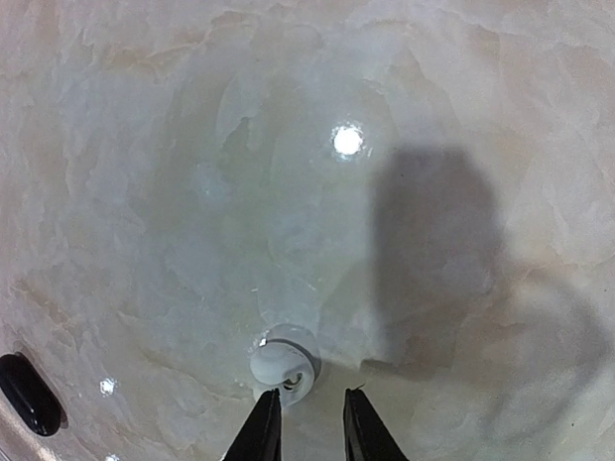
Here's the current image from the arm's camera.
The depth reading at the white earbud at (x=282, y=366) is 116 millimeters.
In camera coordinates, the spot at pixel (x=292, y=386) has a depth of 117 millimeters.
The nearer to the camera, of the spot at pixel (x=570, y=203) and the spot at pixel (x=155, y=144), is the spot at pixel (x=570, y=203).
